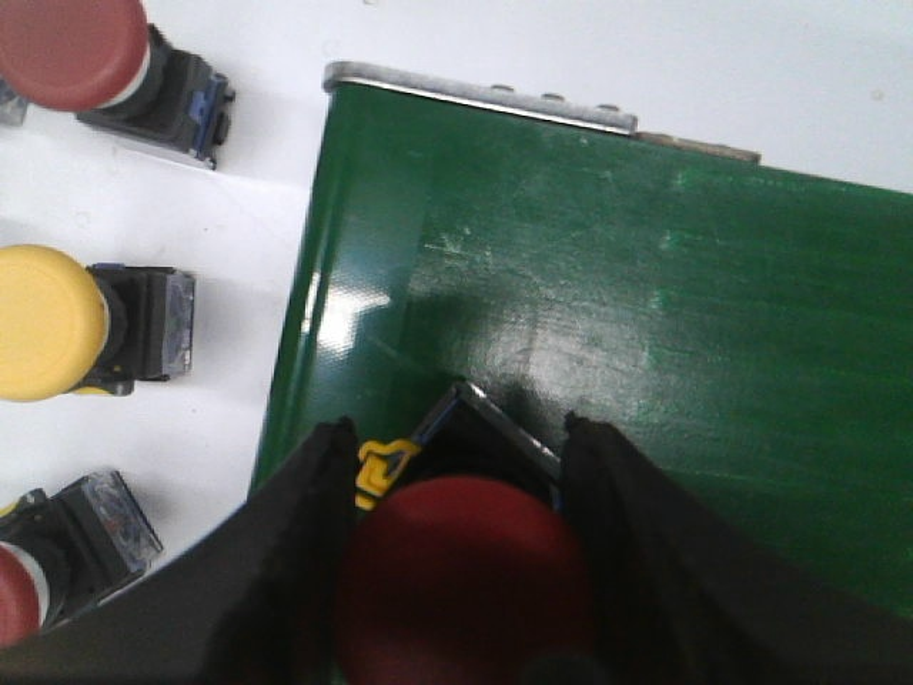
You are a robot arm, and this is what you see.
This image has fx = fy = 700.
What movement along the gripper's own three axes takes its tips to the red button @ column 72, row 53?
(A) 9.3 cm left, then 7.0 cm up, then 8.9 cm forward
(B) 9.3 cm right, then 7.0 cm down, then 8.9 cm forward
(C) 9.3 cm left, then 7.0 cm down, then 8.9 cm forward
(D) 9.3 cm right, then 7.0 cm up, then 8.9 cm forward
Answer: (A) 9.3 cm left, then 7.0 cm up, then 8.9 cm forward
fingertips to the yellow button @ column 52, row 300, forward component along the tool axis only?
(A) 12.7 cm
(B) 6.5 cm
(C) 3.3 cm
Answer: (B) 6.5 cm
Is the yellow button @ column 52, row 300 located on the left relative to the gripper in this image?
(A) No
(B) Yes
Answer: (B) Yes
